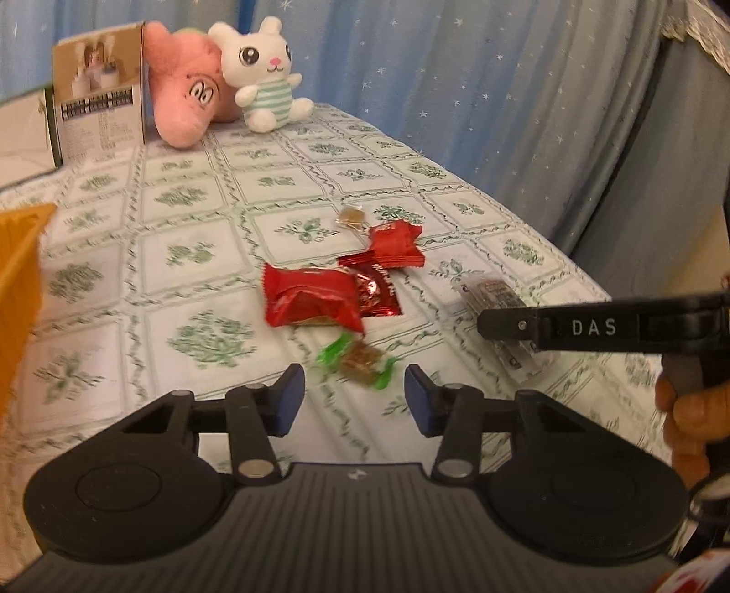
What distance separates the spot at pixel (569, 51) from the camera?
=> 27.1 inches
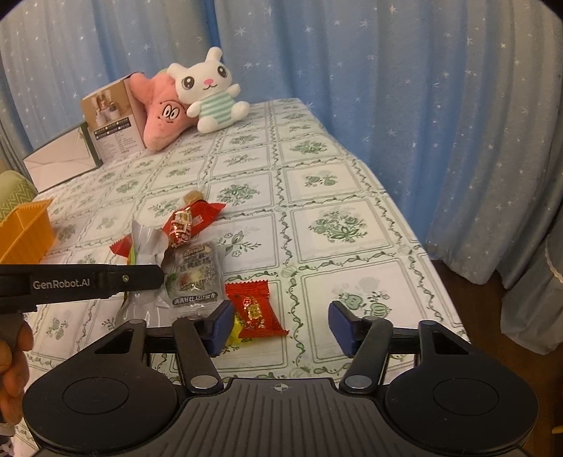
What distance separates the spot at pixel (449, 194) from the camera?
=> 33.1 inches
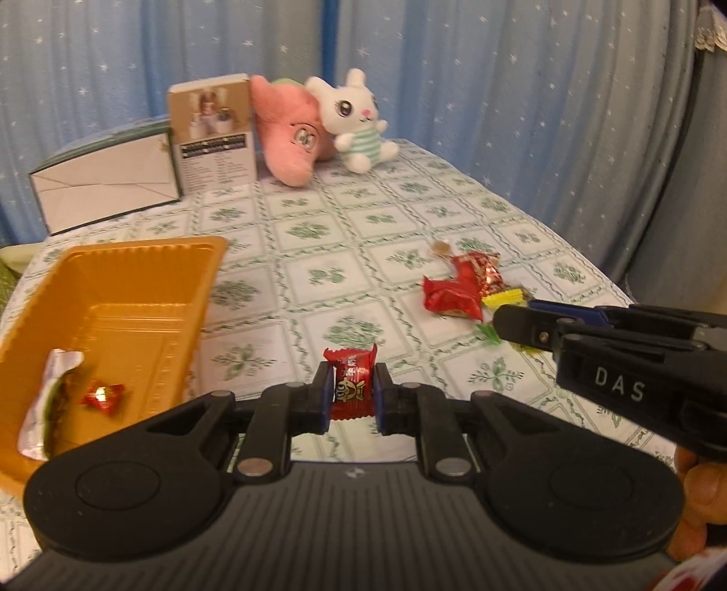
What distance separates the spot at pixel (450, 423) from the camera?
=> 3.0 inches
